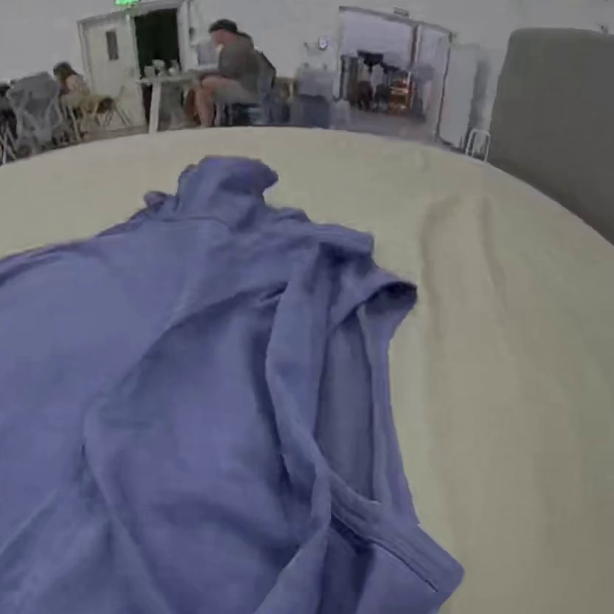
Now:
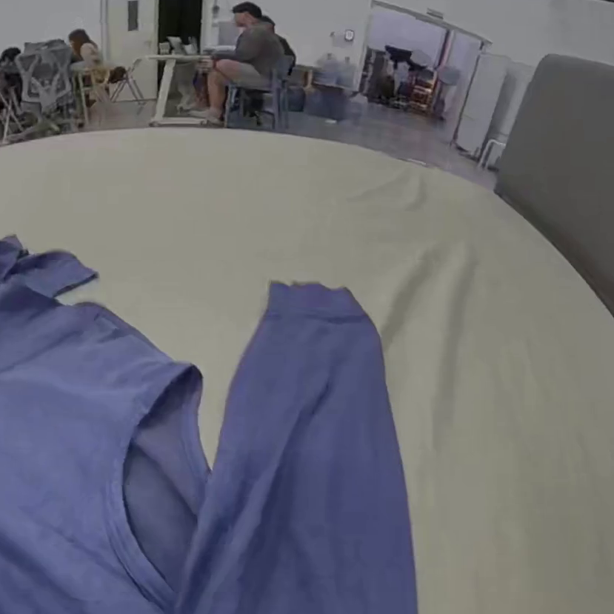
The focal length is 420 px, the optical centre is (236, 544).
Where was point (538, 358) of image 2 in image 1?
[559, 261]
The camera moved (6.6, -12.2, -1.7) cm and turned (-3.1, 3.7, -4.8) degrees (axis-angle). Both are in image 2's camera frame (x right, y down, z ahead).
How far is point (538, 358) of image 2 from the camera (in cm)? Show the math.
Match in image 1: (559, 261)
Lens distortion: too large to triangulate
Estimated depth ≈ 34.9 cm
